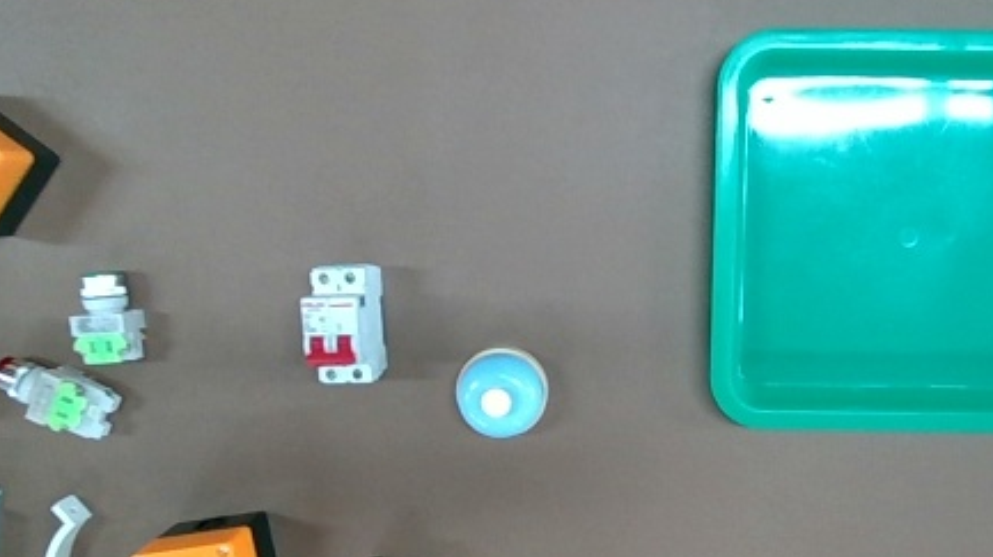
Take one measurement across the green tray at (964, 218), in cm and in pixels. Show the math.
Physical size ≈ 26.2 cm
Edge pixels: (969, 430), (974, 33)
Size in pixels = sqrt((974 - 969)^2 + (430 - 33)^2) = 397 px
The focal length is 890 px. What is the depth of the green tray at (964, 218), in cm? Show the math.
Depth = focal length * physical size / size in pixels = 890 * 26.2 / 397 = 58.7 cm
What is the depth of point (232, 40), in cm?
60.2
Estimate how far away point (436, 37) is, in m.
0.599
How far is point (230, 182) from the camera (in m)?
0.618
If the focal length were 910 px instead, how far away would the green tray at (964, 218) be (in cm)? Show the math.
Depth = focal length * physical size / size in pixels = 910 * 26.2 / 397 = 60.1 cm
